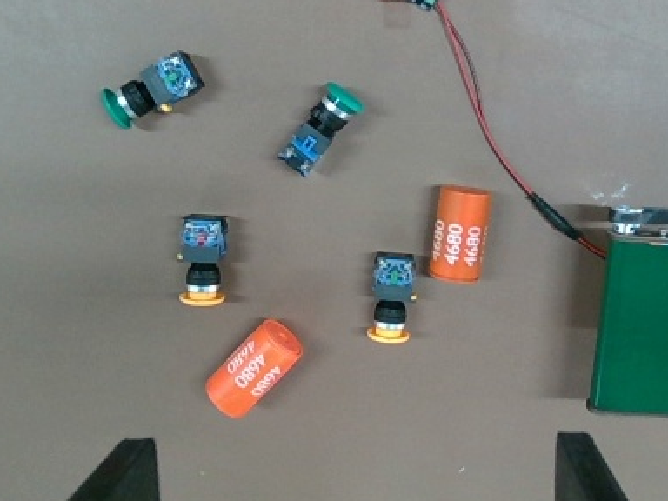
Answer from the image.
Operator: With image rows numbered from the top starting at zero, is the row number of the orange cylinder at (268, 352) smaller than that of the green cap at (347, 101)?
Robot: No.
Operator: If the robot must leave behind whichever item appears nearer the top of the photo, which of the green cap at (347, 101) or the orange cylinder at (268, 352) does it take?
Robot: The orange cylinder.
